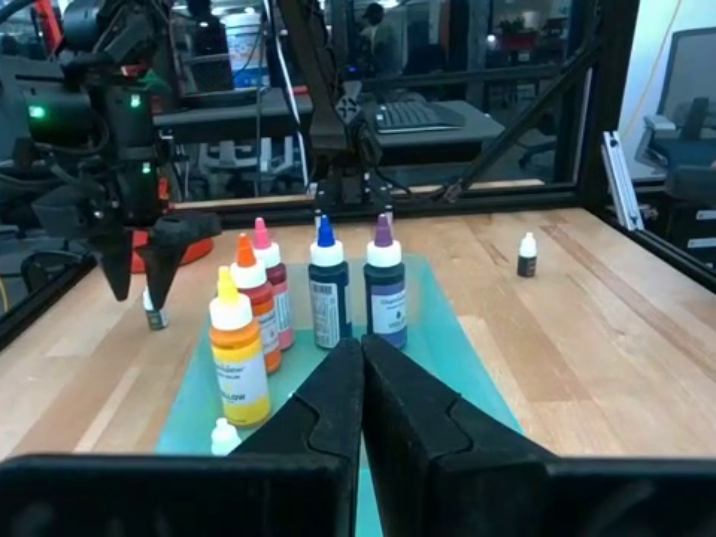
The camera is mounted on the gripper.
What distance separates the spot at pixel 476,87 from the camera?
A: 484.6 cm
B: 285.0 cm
B: 285.0 cm
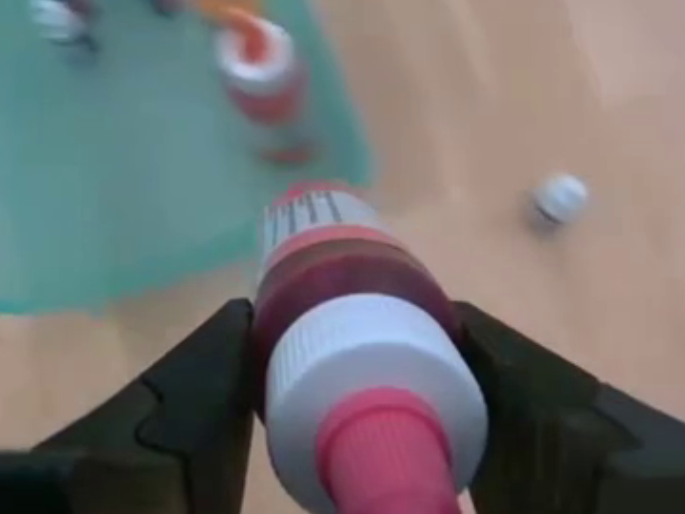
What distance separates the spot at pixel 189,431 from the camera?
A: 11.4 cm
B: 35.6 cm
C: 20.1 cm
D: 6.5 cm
D: 6.5 cm
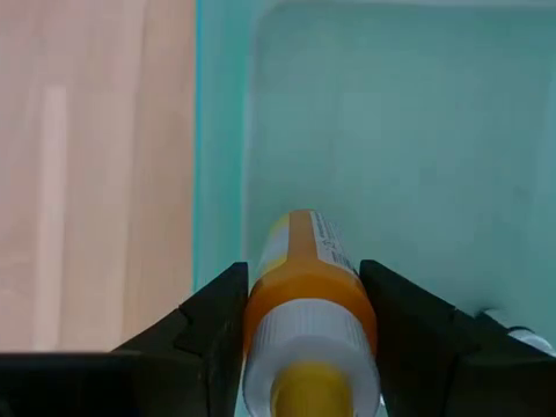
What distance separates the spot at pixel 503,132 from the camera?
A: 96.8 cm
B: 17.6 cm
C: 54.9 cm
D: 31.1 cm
B: 17.6 cm
